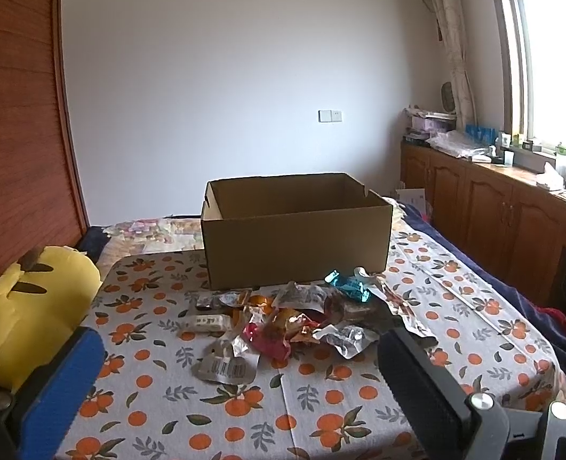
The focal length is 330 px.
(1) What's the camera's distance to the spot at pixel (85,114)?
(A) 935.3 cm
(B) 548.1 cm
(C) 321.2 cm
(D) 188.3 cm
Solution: D
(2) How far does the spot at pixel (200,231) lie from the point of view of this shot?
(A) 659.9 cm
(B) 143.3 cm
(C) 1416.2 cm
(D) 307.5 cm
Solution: B
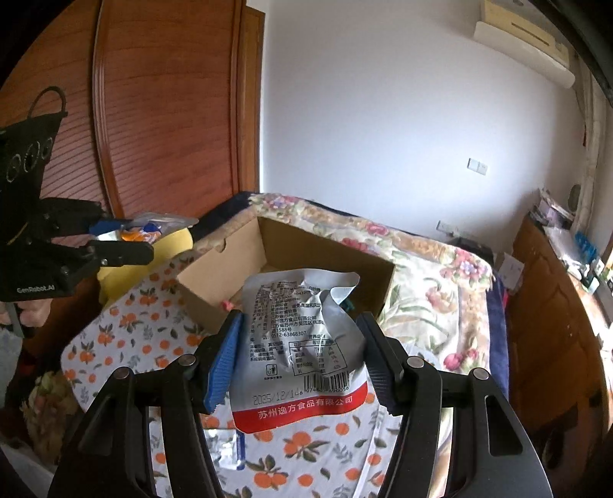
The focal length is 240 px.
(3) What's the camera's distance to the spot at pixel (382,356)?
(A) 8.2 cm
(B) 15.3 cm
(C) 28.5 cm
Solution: A
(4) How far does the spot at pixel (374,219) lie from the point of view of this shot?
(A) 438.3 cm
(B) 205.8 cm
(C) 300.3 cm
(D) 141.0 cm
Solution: B
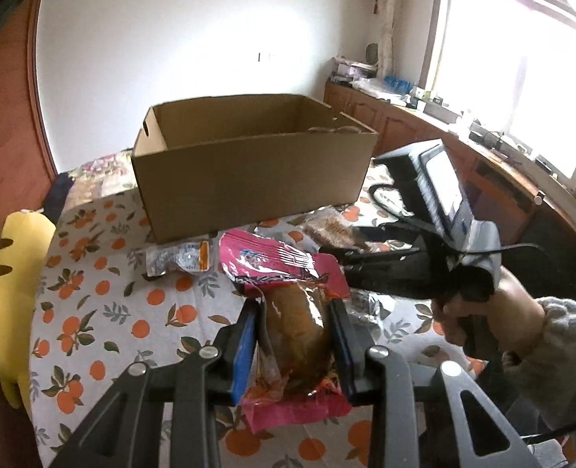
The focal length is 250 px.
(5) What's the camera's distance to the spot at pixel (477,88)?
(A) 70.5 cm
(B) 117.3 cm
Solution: B
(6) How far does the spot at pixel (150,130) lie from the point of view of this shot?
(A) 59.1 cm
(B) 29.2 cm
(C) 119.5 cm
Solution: B
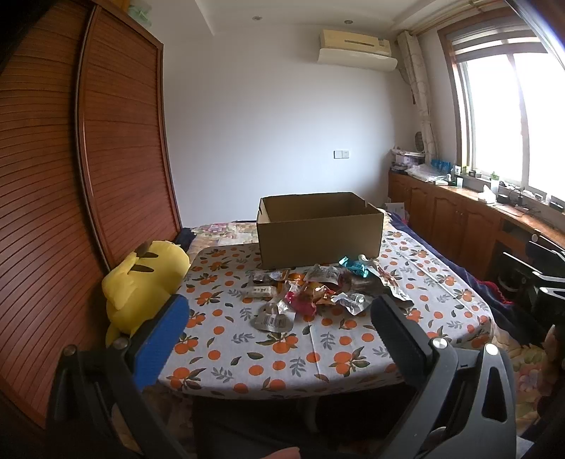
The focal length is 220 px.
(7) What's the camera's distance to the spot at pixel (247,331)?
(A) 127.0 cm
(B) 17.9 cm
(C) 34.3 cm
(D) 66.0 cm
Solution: C
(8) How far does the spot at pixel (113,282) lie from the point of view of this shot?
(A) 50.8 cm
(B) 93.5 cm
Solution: A
